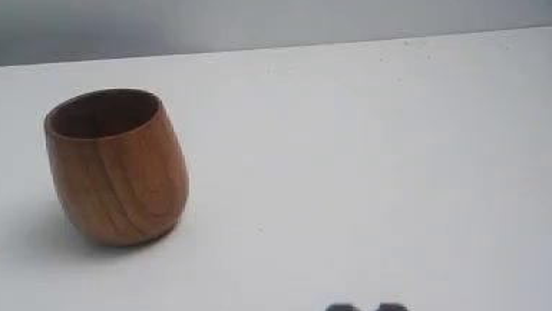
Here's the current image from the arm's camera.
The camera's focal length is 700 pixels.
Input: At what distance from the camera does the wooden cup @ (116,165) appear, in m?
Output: 0.391 meters
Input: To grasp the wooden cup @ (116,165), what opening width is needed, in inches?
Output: 2.8 inches
